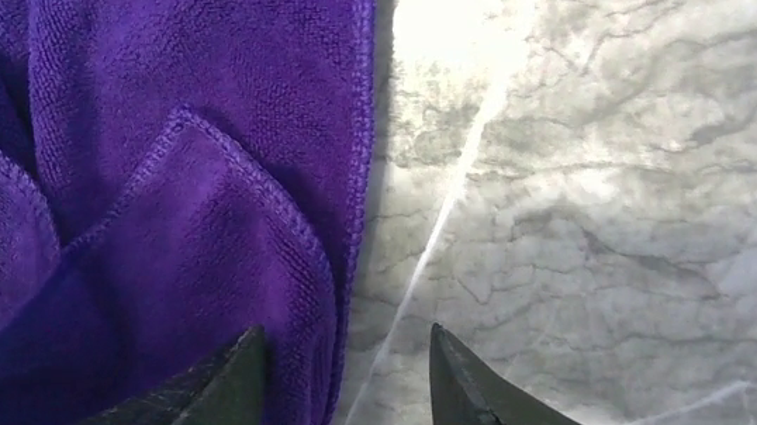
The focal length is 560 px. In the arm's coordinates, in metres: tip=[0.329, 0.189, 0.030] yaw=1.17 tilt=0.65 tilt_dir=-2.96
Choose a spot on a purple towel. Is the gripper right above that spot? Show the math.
Purple towel: at (140, 127)
Spot straight below the gripper: (373, 315)
Error right in the image: about -0.071 m
Error up in the image: about 0.054 m
Image right, in the arm's axes = (cos(yaw), sin(yaw)) = (cos(1.17), sin(1.17)) = (0.390, 0.921)
Image up, in the arm's axes = (-sin(yaw), cos(yaw)) = (-0.921, 0.390)
Move = error right * image right + error up * image up = -0.071 * (0.390, 0.921) + 0.054 * (-0.921, 0.390) = (-0.077, -0.044) m
Target = tip + move = (0.329, 0.189) + (-0.077, -0.044) = (0.252, 0.145) m
Distance to move = sqrt((-0.077)^2 + (-0.044)^2) = 0.089 m
Lined up (within 0.02 m)? 0.089 >= 0.02, so no
